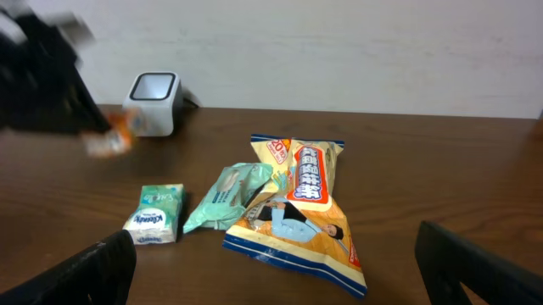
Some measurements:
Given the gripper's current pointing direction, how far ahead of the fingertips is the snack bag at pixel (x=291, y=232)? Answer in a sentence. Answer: The approach depth from the fingertips to the snack bag at pixel (x=291, y=232) is about 13.7 cm.
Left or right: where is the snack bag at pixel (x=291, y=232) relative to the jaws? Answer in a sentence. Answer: Relative to my fingers, the snack bag at pixel (x=291, y=232) is on my right.
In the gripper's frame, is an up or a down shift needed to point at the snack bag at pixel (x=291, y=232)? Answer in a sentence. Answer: In gripper coordinates, the vertical direction toward the snack bag at pixel (x=291, y=232) is down.
